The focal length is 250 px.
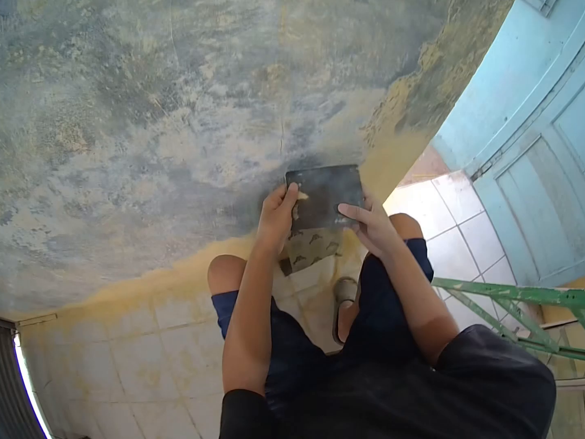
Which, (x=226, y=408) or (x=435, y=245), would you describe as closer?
(x=226, y=408)

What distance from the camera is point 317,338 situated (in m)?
0.876

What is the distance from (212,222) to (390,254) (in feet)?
1.352

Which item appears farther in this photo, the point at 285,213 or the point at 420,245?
the point at 420,245

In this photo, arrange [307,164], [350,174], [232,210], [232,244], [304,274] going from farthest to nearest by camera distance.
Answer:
1. [304,274]
2. [232,244]
3. [232,210]
4. [307,164]
5. [350,174]

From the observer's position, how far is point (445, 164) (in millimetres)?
1560

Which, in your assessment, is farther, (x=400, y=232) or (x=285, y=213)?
(x=400, y=232)

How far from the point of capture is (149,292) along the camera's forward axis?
921 mm

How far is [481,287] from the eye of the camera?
56.9 cm

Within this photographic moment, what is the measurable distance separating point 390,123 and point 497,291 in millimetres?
527

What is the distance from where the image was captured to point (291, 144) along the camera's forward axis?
433 millimetres

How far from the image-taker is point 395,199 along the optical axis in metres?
1.188

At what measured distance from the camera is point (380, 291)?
485 mm

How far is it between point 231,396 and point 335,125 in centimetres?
50.1

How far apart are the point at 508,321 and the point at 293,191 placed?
1.415 meters

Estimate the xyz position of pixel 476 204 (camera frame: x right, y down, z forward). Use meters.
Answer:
(1.087, -0.079, 1.193)

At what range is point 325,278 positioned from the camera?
3.295 ft

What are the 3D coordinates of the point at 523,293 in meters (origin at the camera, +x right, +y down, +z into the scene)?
(0.535, 0.182, 0.379)

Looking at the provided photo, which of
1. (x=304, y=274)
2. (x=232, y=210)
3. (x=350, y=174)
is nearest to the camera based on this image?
(x=350, y=174)

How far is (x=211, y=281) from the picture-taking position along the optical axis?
1.547ft

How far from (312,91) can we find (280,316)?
17.42 inches

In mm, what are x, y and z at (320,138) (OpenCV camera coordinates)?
(51, -149, 445)

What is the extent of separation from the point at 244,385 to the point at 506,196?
144.2 centimetres
